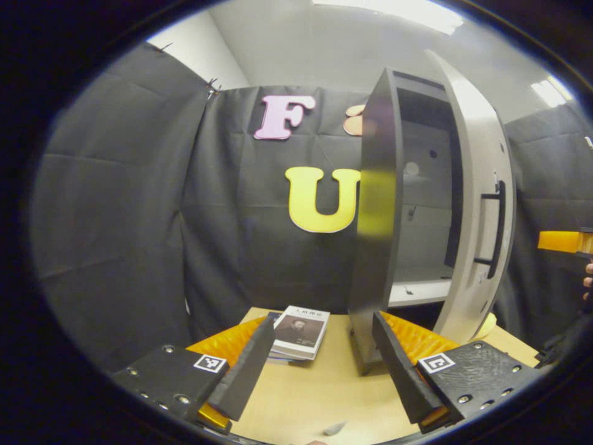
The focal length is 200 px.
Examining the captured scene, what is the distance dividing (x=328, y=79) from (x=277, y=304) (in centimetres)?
252.1

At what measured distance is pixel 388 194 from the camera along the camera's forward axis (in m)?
0.461

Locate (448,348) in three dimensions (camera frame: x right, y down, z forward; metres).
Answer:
(0.086, 0.086, 0.066)

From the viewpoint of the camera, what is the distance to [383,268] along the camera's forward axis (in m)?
0.465

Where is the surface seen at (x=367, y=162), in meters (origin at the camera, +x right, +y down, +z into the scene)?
(0.267, -0.261, 0.686)

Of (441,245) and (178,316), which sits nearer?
(441,245)

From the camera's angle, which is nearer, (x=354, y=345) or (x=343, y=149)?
(x=354, y=345)

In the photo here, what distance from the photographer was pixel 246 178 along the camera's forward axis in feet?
3.485

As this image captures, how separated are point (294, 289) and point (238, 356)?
1.003 m

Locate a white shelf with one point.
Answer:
[419, 290]

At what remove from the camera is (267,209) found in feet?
3.424

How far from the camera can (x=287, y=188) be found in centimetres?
104.8

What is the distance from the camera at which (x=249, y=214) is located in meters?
1.047

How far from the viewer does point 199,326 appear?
103.8cm

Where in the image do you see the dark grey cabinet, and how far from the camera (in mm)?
(376,203), 565 mm

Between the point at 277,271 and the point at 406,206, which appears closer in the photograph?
the point at 406,206

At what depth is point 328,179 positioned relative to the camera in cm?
104.5

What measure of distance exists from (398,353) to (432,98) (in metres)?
0.729

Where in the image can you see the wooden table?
[312, 395]

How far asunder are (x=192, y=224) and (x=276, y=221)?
0.506 meters
